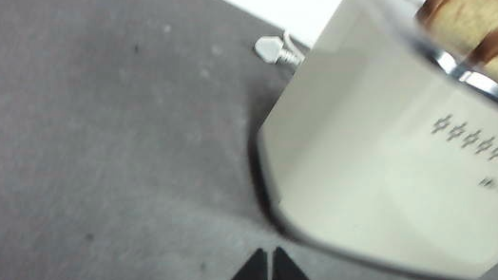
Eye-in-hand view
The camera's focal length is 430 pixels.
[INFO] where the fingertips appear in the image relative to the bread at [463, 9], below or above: below
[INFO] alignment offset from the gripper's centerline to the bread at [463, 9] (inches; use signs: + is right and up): (5.9, 2.4)
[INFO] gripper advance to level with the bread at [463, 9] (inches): 10.0
